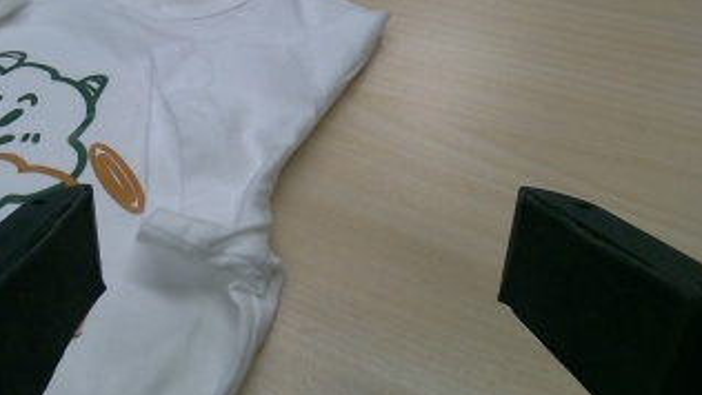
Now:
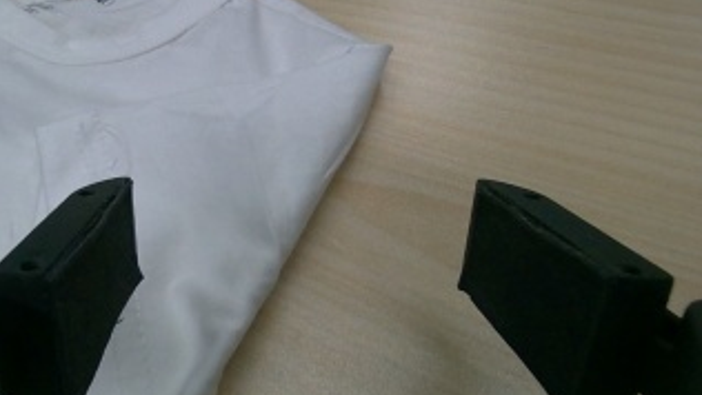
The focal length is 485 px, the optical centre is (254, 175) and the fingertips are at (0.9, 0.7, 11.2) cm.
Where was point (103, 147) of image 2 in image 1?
[195, 63]
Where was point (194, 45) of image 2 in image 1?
[253, 10]
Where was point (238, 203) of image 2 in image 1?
[288, 89]
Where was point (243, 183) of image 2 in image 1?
[291, 79]
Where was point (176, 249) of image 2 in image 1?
[248, 116]
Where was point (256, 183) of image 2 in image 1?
[299, 79]
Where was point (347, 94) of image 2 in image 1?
[359, 36]
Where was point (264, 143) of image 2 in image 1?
[304, 61]
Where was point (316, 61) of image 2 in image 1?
[338, 19]
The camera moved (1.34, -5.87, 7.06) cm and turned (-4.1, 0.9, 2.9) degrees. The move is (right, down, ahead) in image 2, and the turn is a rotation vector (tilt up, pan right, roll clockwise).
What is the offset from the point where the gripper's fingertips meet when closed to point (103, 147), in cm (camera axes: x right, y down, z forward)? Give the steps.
In image 1: (195, 63)
Lens distortion: small
Without the rotation = (195, 63) rotated by (4.1, -0.9, -2.9) degrees = (179, 29)
Parallax in y = 29 − 147 = -118 px
Pixels from centre = 29 − 175 = -146 px
Depth = (focal length × move down − pixels from centre × move ahead) ÷ parallax = (485 × (-5.87) − (-146) × 7.06) ÷ (-118) = (-2846.95 − (-1030.76)) ÷ (-118) = -1816.19 ÷ (-118) = 15.4 cm
Right of the camera = (x − centre x) × depth ÷ focal length = (103 − 254) × 15.4 ÷ 485 = -4.8 cm
Down from the camera = (y − centre y) × depth ÷ focal length = (147 − 175) × 15.4 ÷ 485 = -0.9 cm
Offset = (right, down, depth) − fingertips = (-4.8, -0.9, 15.4) − (0.9, 0.7, 11.2) = (-5.7, -1.6, 4.2) cm
Would closing now pinch that exact spot? no
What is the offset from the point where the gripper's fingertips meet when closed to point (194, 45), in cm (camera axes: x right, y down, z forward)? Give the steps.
In image 1: (253, 10)
Lens distortion: small
Without the rotation = (253, 10) rotated by (4.1, -0.9, -2.9) degrees = (236, -29)
Parallax in y = -29 − 45 = -74 px
Pixels from centre = -29 − 175 = -204 px
Depth = (focal length × move down − pixels from centre × move ahead) ÷ parallax = (485 × (-5.87) − (-204) × 7.06) ÷ (-74) = (-2846.95 − (-1440.24)) ÷ (-74) = -1406.71 ÷ (-74) = 19.0 cm
Right of the camera = (x − centre x) × depth ÷ focal length = (194 − 254) × 19.0 ÷ 485 = -2.4 cm
Down from the camera = (y − centre y) × depth ÷ focal length = (45 − 175) × 19.0 ÷ 485 = -5.1 cm
Offset = (right, down, depth) − fingertips = (-2.4, -5.1, 19.0) − (0.9, 0.7, 11.2) = (-3.3, -5.8, 7.8) cm
Would closing now pinch that exact spot? no
